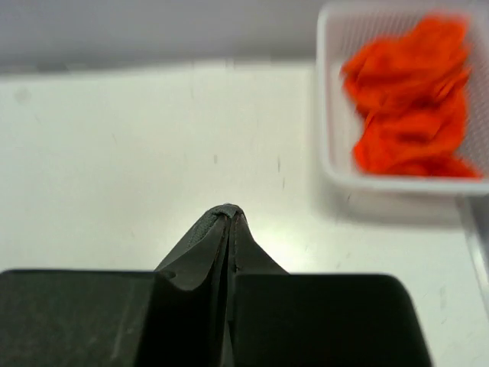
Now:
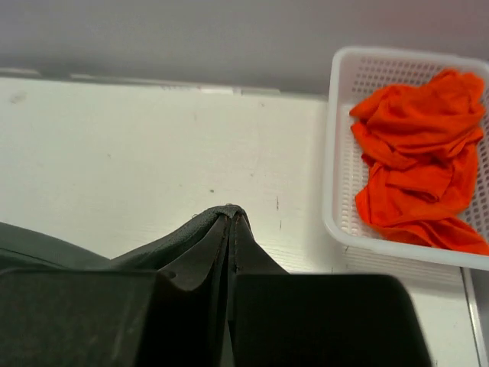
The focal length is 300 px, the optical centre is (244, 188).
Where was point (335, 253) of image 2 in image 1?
[338, 202]
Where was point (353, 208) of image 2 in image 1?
[351, 157]
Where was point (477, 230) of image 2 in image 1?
[471, 164]
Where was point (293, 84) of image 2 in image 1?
[282, 51]
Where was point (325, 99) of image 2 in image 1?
[314, 62]
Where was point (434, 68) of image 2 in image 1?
[416, 17]
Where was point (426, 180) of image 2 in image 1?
[419, 123]
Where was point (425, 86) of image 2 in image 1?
[409, 35]
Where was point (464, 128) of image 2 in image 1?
[451, 68]
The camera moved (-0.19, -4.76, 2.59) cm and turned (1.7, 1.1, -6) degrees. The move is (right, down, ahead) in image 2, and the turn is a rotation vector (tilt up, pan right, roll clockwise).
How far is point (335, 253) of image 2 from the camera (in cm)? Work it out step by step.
Match in image 1: (338, 202)
Lens distortion: small
With the camera's turn undone = (338, 202) rotated by (-1.7, -1.1, 6) degrees = (329, 220)
Disparity in y = 220 − 253 = -33 px
Pixels from centre = 220 − 188 = 32 px
Depth = (focal length × move down − pixels from centre × move ahead) ÷ disparity = (300 × (-4.76) − 32 × 2.59) ÷ (-33) = (-1428 − 82.88) ÷ (-33) = -1510.88 ÷ (-33) = 45.8 cm
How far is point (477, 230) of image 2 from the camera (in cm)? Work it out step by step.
Match in image 1: (471, 164)
Lens distortion: small
With the camera's turn undone = (471, 164) rotated by (-1.7, -1.1, 6) degrees = (463, 196)
Disparity in y = 196 − 230 = -34 px
Pixels from centre = 196 − 188 = 8 px
Depth = (focal length × move down − pixels from centre × move ahead) ÷ disparity = (300 × (-4.76) − 8 × 2.59) ÷ (-34) = (-1428 − 20.72) ÷ (-34) = -1448.72 ÷ (-34) = 42.6 cm
